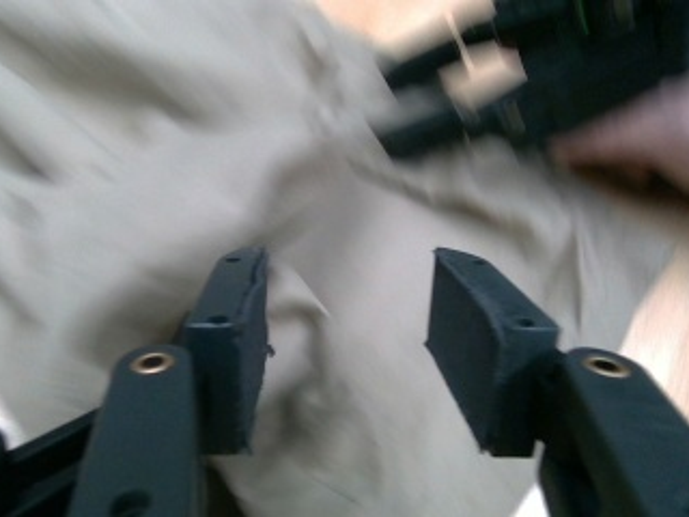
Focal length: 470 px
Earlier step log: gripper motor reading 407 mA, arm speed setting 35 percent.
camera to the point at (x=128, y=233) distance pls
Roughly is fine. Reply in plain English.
The point at (x=128, y=233) lies at roughly 18 centimetres from the camera.
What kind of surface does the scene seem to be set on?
It looks like a light, wood-toned surface, mostly covered by rumpled fabric.
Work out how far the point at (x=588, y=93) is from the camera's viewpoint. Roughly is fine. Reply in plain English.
The point at (x=588, y=93) has a depth from the camera of 18 centimetres.
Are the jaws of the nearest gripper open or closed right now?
They are open.
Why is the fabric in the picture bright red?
The fabric isn't red; it is a greyish beige.
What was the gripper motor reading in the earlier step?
The gripper motor reading was 407 mA.
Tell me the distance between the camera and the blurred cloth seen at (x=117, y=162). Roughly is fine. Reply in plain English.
From the lens, the blurred cloth seen at (x=117, y=162) is about 20 centimetres away.
